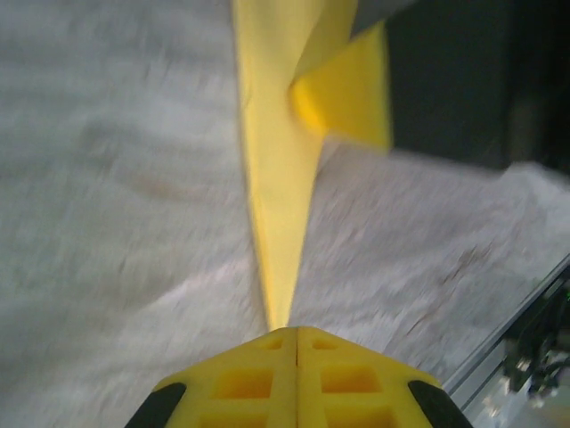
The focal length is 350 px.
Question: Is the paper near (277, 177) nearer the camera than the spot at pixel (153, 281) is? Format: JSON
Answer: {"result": false}

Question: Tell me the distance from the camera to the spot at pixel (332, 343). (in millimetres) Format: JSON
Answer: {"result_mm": 79}

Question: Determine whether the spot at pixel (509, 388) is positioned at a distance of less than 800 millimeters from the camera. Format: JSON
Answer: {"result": true}

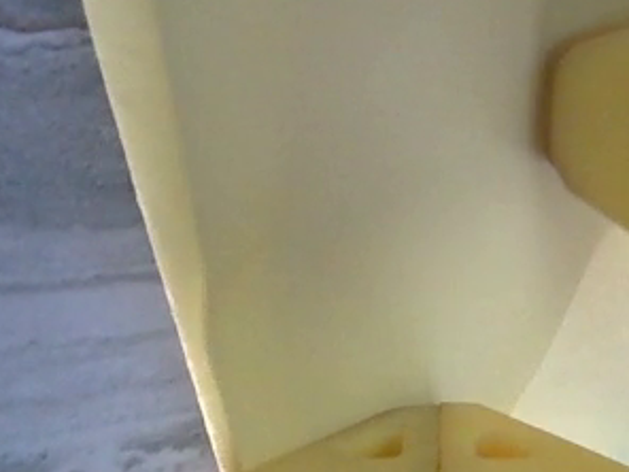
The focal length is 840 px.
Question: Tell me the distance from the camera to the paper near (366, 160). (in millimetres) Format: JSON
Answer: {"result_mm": 81}

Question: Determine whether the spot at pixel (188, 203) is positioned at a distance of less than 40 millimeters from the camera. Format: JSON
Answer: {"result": false}

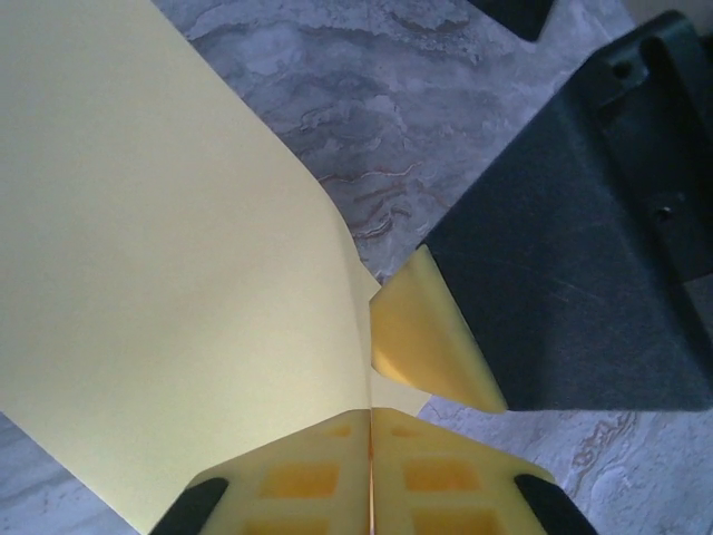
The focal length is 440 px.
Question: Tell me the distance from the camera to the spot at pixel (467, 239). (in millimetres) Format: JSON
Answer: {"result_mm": 80}

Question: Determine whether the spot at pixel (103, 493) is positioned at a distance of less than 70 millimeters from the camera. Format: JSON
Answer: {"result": false}

